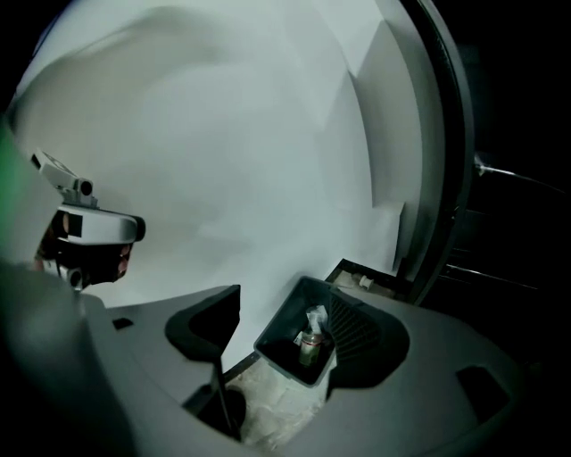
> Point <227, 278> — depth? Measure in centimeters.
It's roughly 30.8 cm from the lens.
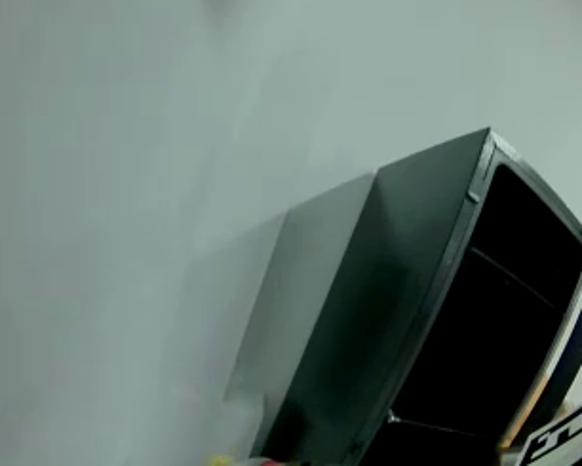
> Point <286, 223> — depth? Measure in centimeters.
It's roughly 68.0 cm from the lens.
